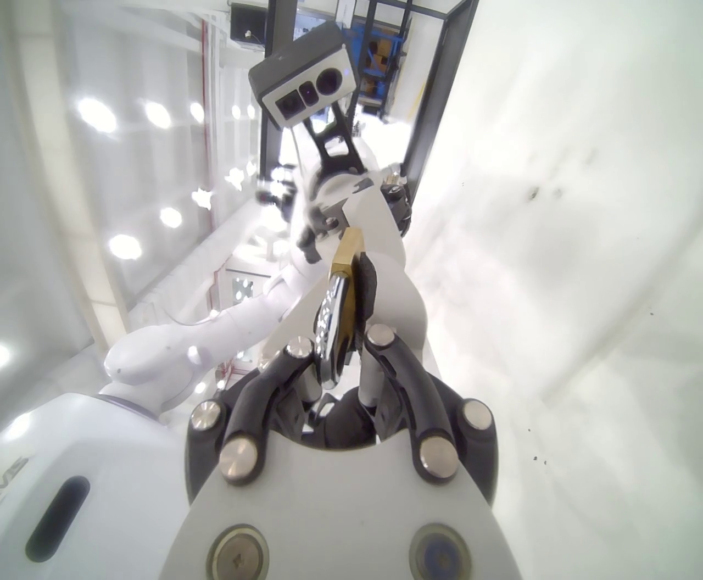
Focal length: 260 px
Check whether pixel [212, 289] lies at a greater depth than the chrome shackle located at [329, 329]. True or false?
true
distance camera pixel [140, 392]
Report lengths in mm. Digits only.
364
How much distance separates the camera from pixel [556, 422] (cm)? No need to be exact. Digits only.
16
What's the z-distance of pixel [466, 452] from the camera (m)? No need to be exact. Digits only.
0.06
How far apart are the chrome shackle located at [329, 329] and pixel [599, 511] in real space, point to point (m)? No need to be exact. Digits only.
0.17
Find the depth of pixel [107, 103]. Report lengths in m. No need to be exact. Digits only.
2.80
